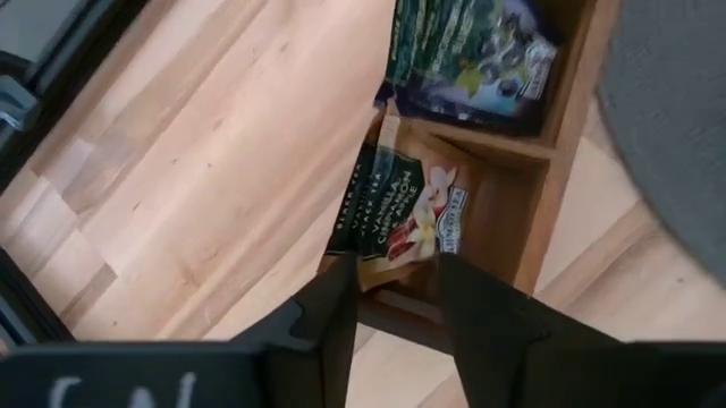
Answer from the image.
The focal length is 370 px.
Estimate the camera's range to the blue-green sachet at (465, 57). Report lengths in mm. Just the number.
154
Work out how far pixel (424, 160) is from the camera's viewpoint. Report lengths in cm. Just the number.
15.0
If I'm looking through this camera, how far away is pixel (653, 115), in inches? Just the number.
7.0
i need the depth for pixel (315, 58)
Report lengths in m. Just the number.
0.213
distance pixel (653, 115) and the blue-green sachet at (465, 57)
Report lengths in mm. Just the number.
103
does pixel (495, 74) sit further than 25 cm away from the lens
no
